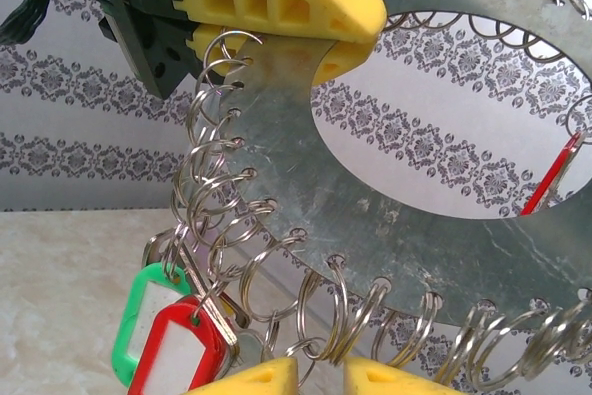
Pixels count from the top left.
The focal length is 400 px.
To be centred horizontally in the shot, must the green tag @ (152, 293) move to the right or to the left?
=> Right.
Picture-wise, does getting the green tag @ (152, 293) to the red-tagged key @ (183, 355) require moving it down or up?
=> Down.
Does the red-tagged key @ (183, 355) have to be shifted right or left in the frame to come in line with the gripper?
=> Right.
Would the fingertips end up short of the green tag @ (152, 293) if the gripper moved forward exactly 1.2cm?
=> Yes.
